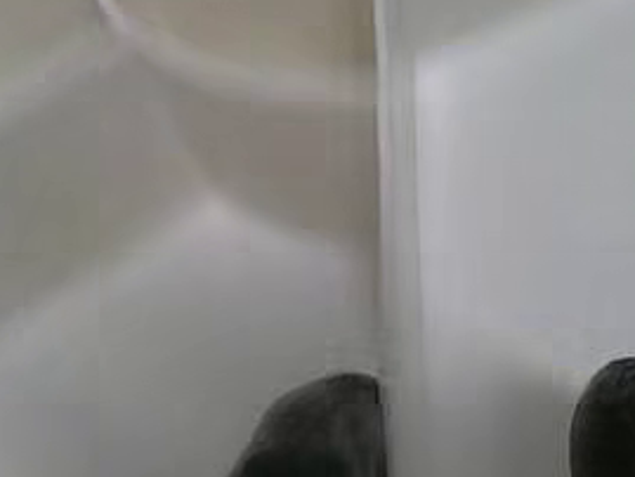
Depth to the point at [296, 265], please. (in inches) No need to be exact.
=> around 5 inches
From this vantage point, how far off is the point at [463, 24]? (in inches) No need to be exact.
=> around 5 inches
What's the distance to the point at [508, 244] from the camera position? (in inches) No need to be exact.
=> around 5 inches
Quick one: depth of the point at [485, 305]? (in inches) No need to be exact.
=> around 5 inches
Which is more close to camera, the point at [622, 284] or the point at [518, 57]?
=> the point at [622, 284]
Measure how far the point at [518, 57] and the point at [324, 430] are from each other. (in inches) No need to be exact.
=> around 3 inches
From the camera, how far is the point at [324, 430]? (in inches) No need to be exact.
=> around 3 inches
